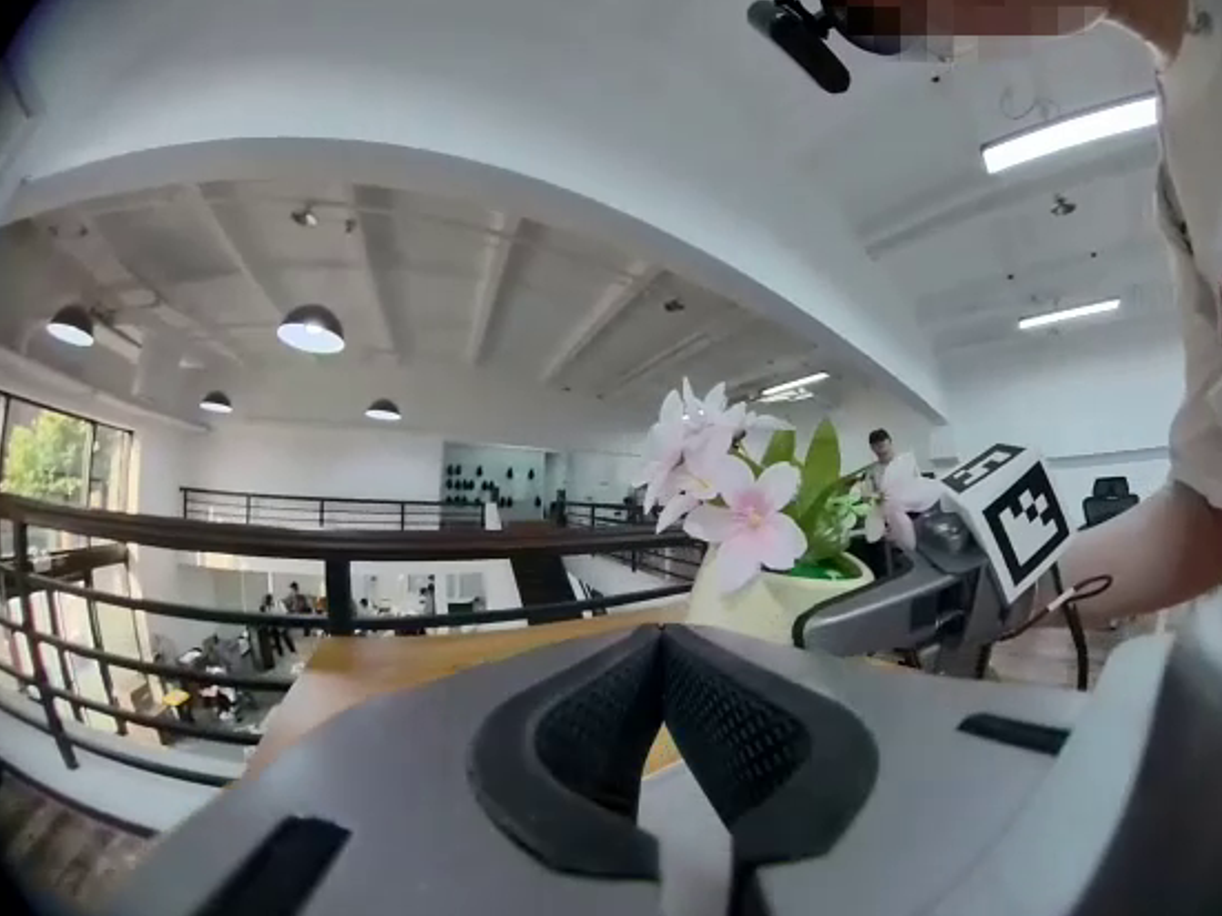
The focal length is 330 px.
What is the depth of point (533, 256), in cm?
326.6
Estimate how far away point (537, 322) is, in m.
4.65
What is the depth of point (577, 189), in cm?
99.9
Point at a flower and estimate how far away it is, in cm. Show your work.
Pixel: (752, 537)
Edges: (686, 529), (792, 519)
Size in pixels = √((792 − 686)² + (529 − 519)²) = 106 px
Actual size ≈ 5.8 cm
Distance from the camera = focal length × actual size / size in pixels = 330 × 5.8 / 106 = 18.1 cm
